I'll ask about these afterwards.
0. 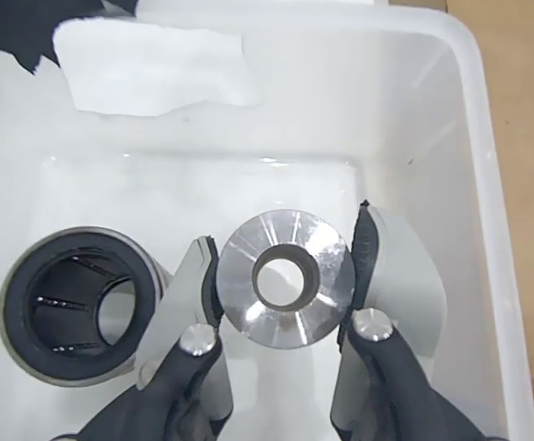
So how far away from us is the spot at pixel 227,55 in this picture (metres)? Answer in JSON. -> {"value_m": 0.147}
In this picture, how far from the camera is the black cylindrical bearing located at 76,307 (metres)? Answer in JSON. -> {"value_m": 0.159}
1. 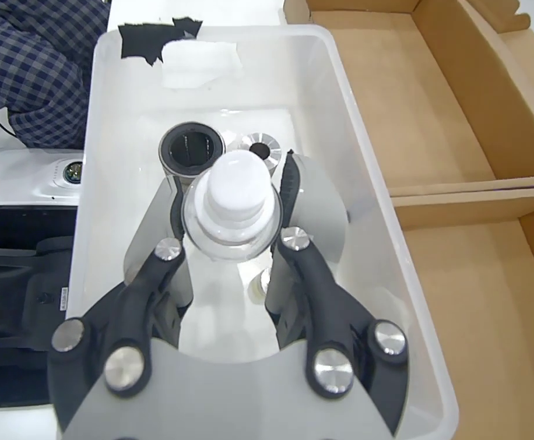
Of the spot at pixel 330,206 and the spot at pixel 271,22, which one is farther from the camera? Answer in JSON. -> {"value": "spot at pixel 271,22"}
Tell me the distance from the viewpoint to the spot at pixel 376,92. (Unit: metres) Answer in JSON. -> {"value_m": 0.336}
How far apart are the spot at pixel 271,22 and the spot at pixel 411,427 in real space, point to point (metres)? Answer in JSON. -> {"value_m": 0.434}
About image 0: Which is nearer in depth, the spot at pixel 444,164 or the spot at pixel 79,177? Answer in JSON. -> {"value": "spot at pixel 444,164"}
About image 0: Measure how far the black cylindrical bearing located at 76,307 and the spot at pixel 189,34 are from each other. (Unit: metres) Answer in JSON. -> {"value_m": 0.112}
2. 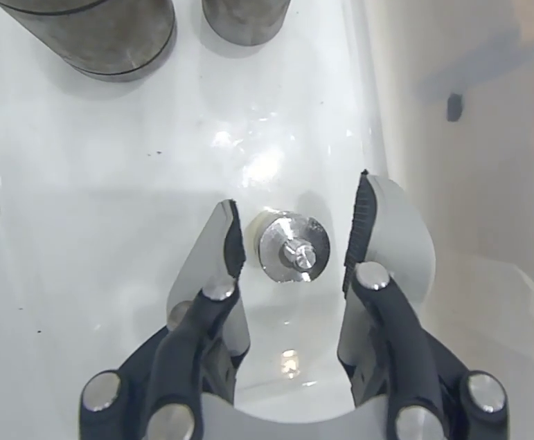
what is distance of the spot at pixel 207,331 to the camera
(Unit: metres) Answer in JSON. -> {"value_m": 0.081}
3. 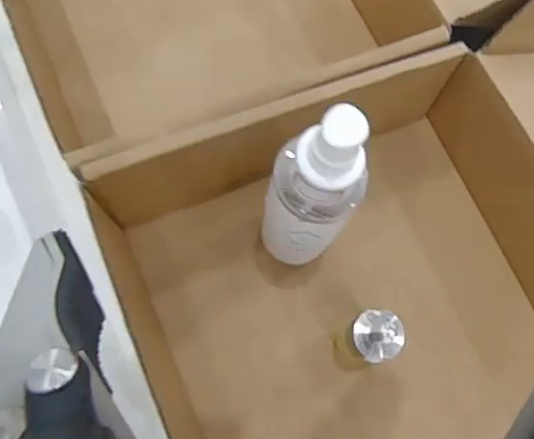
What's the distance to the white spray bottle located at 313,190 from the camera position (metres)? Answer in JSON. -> {"value_m": 0.190}
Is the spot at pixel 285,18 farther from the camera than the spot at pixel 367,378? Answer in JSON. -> {"value": true}
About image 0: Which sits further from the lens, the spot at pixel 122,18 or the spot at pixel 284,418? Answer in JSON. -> {"value": "spot at pixel 284,418"}
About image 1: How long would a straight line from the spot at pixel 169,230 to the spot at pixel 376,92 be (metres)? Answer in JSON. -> {"value_m": 0.334}
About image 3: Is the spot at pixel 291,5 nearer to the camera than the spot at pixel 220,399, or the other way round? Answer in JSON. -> {"value": "spot at pixel 220,399"}
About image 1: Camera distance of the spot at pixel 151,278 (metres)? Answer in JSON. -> {"value_m": 0.080}
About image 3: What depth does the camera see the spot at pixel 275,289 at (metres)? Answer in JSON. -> {"value_m": 0.285}
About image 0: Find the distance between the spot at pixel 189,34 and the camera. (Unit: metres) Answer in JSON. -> {"value_m": 0.137}
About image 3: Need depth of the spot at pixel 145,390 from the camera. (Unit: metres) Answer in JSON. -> {"value_m": 0.269}
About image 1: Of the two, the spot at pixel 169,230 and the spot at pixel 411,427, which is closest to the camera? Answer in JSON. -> {"value": "spot at pixel 169,230"}
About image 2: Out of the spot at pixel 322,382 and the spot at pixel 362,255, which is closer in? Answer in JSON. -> {"value": "spot at pixel 362,255"}
